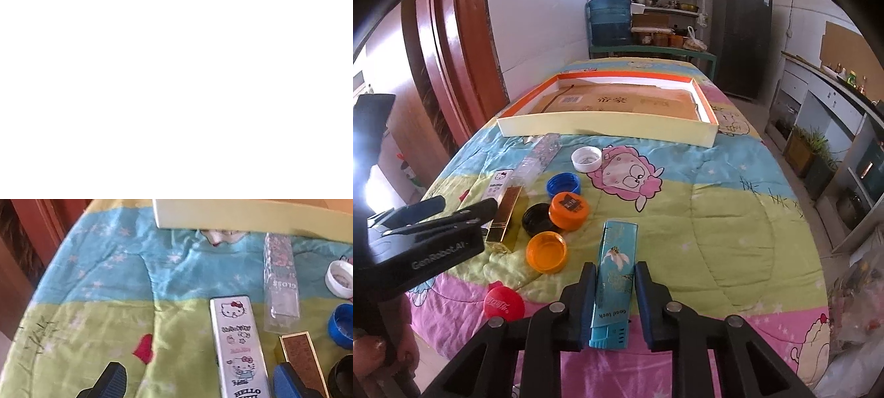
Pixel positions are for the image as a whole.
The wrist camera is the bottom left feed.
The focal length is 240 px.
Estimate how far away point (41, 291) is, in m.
0.170
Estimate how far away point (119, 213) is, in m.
0.227
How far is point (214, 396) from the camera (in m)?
0.120
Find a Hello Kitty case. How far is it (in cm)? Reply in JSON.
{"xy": [238, 361], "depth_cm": 12.4}
